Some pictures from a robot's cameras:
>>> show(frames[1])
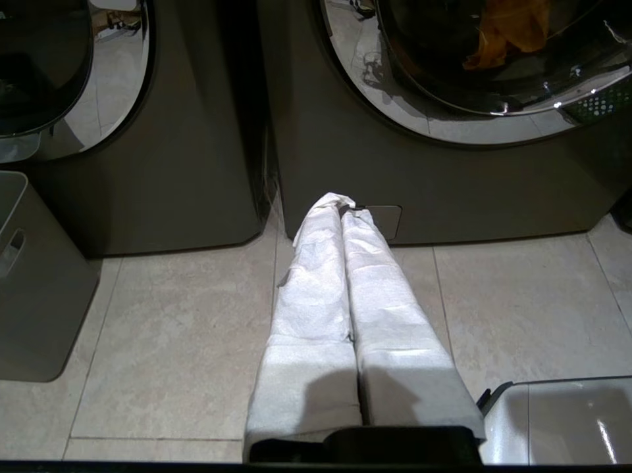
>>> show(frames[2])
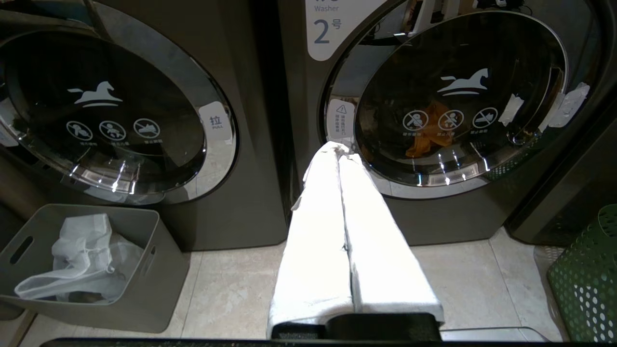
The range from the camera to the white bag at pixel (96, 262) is 82.0 centimeters.
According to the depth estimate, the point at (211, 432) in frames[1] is 73.1 centimeters from the camera.
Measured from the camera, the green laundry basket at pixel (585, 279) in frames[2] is 81.8 centimeters away.
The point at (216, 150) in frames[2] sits 75.1 centimeters from the camera.
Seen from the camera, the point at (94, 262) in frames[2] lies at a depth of 81.5 centimeters.
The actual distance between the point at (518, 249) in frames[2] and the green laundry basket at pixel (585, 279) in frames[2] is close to 26.3 centimeters.
